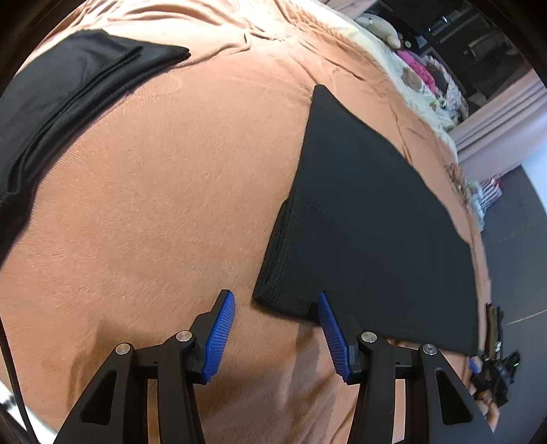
how far away is the point at column 221, row 402 from the camera in this shot
No need to be exact.
9 cm
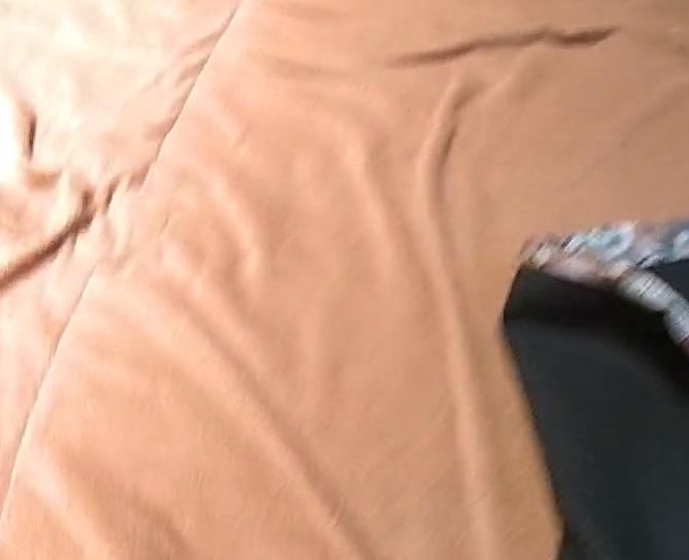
how far away is the point at column 187, row 194 from the camera in this shot
No need to be exact.
31 cm
